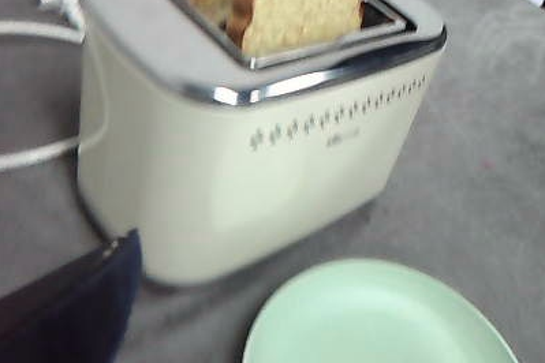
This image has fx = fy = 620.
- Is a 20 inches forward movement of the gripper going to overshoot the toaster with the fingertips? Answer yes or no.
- yes
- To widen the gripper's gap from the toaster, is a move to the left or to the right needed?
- right
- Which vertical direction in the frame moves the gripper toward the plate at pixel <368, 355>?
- down
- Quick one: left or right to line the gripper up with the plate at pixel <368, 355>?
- right
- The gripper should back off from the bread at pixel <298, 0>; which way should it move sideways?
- right
